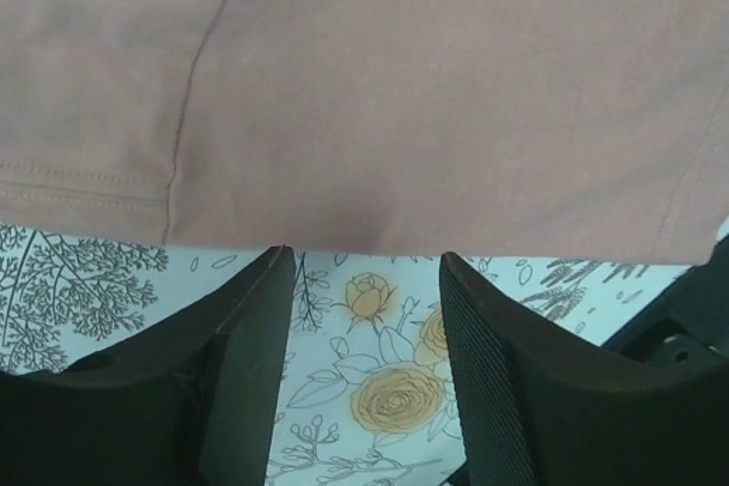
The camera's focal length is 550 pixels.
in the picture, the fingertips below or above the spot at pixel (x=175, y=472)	above
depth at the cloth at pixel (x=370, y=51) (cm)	15.9
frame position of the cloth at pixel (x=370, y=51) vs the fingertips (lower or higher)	higher
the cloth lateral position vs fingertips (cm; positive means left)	-0.2
